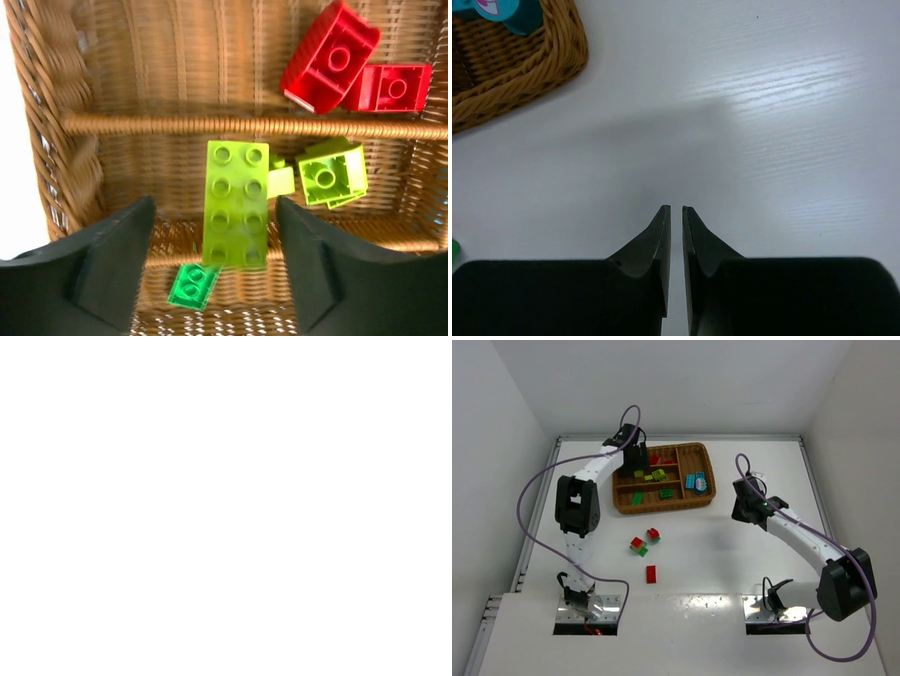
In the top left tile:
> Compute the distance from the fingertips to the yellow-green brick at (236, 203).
0.021 m
